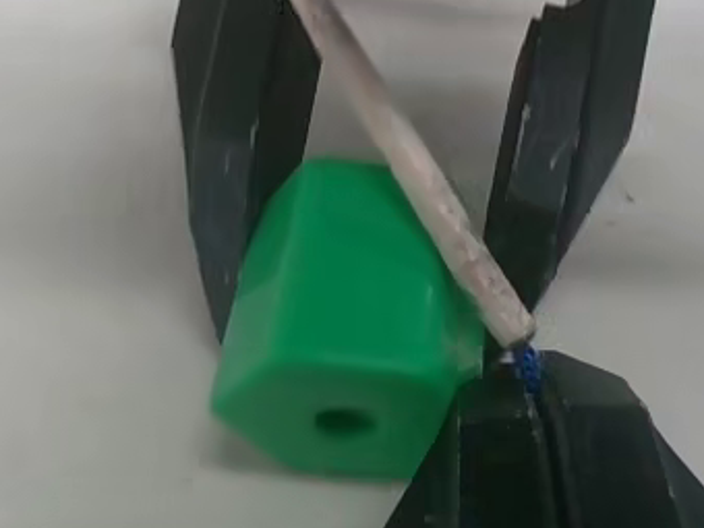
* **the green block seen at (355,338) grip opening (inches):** 1.2
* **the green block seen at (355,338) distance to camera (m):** 0.086
